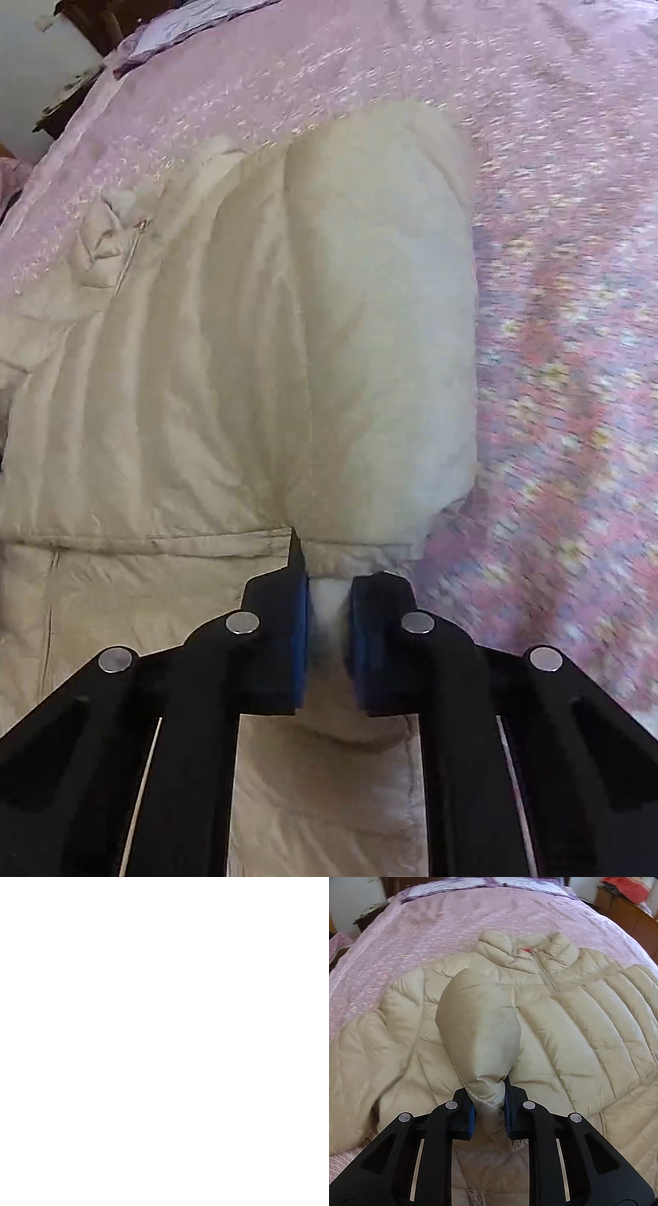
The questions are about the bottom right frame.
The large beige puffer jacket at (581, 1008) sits 18 centimetres from the camera.
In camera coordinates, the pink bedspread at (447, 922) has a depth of 35 centimetres.
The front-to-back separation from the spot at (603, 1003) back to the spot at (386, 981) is 5 centimetres.
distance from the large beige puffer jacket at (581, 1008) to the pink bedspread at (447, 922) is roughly 43 centimetres
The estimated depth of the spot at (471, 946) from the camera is 28 centimetres.
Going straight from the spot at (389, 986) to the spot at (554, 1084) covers 27 centimetres.
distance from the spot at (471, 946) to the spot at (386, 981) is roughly 18 centimetres
